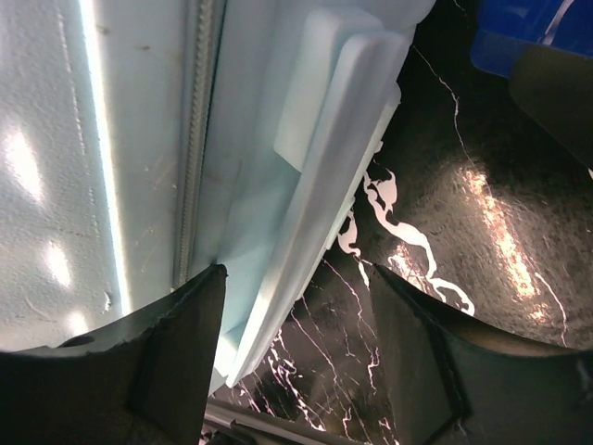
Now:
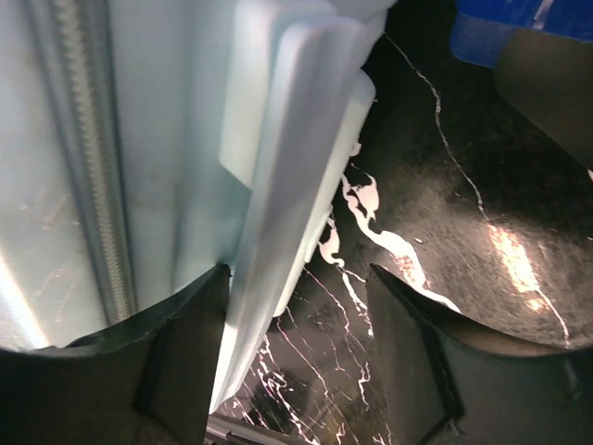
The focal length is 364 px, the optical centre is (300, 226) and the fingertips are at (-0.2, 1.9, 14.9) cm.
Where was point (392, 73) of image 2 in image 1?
[416, 79]
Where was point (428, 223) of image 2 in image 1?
[442, 216]
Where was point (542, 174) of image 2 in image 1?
[547, 172]
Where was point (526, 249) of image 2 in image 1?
[531, 240]
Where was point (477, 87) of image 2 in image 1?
[493, 94]
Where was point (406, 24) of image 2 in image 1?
[431, 37]
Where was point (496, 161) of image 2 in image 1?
[506, 160]
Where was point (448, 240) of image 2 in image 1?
[460, 231]
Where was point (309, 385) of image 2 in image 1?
[319, 371]
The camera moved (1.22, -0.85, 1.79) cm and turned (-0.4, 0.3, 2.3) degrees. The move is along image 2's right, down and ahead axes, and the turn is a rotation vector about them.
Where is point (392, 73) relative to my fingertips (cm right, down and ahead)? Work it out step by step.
Match in image 1: (416, 79)
Lens distortion: small
Without the rotation = (416, 79) rotated by (0.4, -0.3, -2.3) degrees = (408, 72)
Disparity in x = 408 - 392 = 16 px
Pixels from centre = 408 - 300 = 108 px
Depth = (focal length × move right - pixels from centre × move ahead) / disparity = (364 × 1.22 - 108 × 1.79) / 16 = (444.08 - 193.32) / 16 = 250.76 / 16 = 15.7 cm
Right of the camera = (x - centre x) × depth / focal length = (392 - 300) × 15.7 / 364 = 4.0 cm
Down from the camera = (y - centre y) × depth / focal length = (73 - 226) × 15.7 / 364 = -6.6 cm
Offset = (right, down, depth) - fingertips = (4.0, -6.6, 15.7) - (-0.2, 1.9, 14.9) = (4.2, -8.5, 0.8) cm
Is that point where the fingertips would close? no
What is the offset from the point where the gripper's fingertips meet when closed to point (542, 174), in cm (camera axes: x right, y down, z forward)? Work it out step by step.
Match in image 1: (547, 172)
Lens distortion: small
Without the rotation = (547, 172) rotated by (0.4, -0.3, -2.3) degrees = (542, 160)
Disparity in y = 160 - 174 = -14 px
Pixels from centre = 160 - 226 = -66 px
Depth = (focal length × move down - pixels from centre × move ahead) / disparity = (364 × (-0.85) - (-66) × 1.79) / (-14) = (-309.4 - (-118.14)) / (-14) = -191.26 / (-14) = 13.7 cm
Right of the camera ≈ 9.3 cm
Down from the camera ≈ -2.0 cm
Offset = (right, down, depth) - fingertips = (9.3, -2.0, 13.7) - (-0.2, 1.9, 14.9) = (9.5, -3.9, -1.2) cm
Is that point where the fingertips would close? no
